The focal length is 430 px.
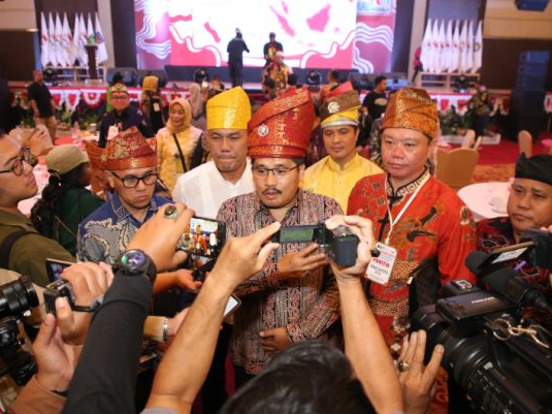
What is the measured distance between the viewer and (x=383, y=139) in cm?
221

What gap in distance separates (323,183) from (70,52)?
11919 mm

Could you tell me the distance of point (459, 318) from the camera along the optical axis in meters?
1.09

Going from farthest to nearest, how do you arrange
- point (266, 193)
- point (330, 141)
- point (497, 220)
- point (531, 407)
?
point (330, 141) > point (497, 220) > point (266, 193) > point (531, 407)

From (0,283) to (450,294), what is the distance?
4.91 ft

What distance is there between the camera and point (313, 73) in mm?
11834

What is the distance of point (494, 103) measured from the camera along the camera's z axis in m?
11.3

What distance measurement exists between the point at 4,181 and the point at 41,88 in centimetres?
788

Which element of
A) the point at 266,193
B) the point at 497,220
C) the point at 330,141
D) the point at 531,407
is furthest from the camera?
the point at 330,141

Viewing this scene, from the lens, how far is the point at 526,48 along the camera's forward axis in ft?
42.6

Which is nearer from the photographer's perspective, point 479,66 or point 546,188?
point 546,188

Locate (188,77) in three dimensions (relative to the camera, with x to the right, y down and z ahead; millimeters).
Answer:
(-2712, -3988, 13451)

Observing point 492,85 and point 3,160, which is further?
point 492,85

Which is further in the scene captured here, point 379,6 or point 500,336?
point 379,6

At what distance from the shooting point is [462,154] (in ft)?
16.2

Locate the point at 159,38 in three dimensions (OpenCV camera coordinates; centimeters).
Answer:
(-359, -518, 1340)

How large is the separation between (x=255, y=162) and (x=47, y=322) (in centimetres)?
99

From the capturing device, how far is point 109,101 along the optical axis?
16.5ft

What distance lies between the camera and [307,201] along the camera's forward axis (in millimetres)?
1858

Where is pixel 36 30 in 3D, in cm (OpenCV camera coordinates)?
(-686, -505, 1247)

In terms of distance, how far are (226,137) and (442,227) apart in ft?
4.29

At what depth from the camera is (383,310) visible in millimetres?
2040

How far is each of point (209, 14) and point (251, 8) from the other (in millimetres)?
1258
